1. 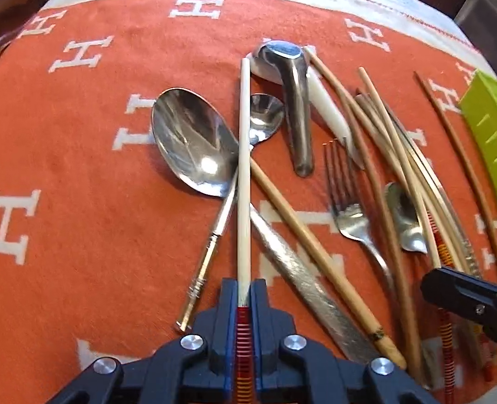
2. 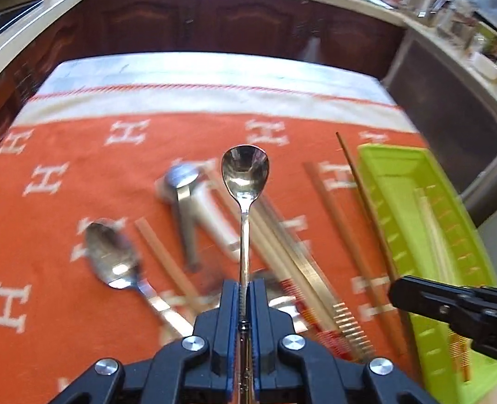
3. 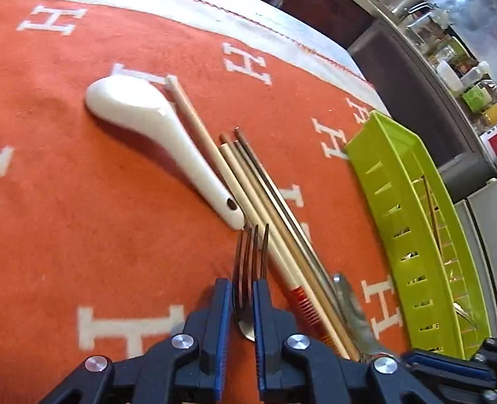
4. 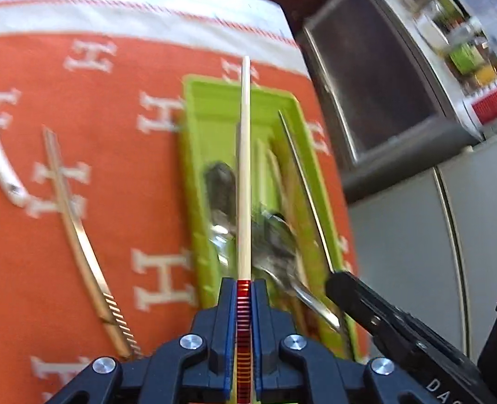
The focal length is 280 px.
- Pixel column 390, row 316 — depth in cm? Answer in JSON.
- {"result_cm": 12.8}
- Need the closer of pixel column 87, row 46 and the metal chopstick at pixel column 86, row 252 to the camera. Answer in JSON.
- {"result": "metal chopstick at pixel column 86, row 252"}
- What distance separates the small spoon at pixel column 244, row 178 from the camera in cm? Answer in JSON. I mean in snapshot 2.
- {"result_cm": 15.4}
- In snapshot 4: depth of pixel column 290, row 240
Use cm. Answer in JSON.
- {"result_cm": 23.0}
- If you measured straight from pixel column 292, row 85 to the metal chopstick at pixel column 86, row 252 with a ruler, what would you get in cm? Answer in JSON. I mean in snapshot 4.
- {"result_cm": 31.5}
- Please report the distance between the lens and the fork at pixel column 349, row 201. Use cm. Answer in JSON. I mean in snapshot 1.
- {"result_cm": 15.7}
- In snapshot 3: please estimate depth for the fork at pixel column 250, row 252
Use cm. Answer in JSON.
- {"result_cm": 14.2}
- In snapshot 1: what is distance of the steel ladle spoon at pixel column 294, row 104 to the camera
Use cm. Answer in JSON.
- {"result_cm": 16.3}
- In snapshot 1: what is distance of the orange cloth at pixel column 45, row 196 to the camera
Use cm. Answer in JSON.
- {"result_cm": 13.4}
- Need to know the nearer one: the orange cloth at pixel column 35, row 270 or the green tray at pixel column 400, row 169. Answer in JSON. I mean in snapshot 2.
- {"result": "orange cloth"}
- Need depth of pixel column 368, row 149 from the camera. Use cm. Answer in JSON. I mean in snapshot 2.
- {"result_cm": 30.3}
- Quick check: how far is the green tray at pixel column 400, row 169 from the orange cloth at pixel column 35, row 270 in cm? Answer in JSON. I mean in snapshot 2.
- {"result_cm": 43.5}
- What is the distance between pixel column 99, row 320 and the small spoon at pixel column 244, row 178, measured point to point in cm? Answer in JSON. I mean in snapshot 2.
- {"result_cm": 16.3}
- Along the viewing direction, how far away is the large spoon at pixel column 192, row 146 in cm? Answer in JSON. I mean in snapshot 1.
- {"result_cm": 14.4}
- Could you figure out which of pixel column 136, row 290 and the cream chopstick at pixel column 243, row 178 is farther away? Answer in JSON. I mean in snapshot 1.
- {"result": "cream chopstick at pixel column 243, row 178"}
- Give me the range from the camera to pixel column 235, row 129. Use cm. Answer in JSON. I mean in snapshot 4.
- {"result_cm": 28.0}
